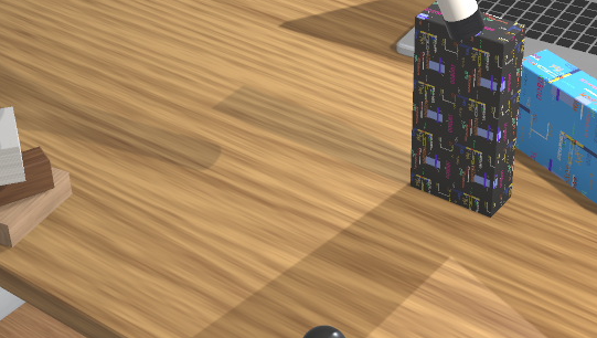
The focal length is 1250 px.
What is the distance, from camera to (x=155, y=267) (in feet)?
3.66

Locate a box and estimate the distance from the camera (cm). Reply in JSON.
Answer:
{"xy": [466, 111], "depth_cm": 111.3}

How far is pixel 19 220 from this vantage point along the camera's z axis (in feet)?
3.75

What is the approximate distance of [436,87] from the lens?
1.12 meters

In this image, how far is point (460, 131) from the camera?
1.13m

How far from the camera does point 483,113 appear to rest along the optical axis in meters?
1.10

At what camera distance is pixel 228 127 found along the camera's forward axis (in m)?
1.30

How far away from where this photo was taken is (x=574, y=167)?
46.51 inches

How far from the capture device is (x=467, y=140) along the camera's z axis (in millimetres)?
1130

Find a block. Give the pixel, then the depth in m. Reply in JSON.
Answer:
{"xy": [21, 212], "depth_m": 1.145}
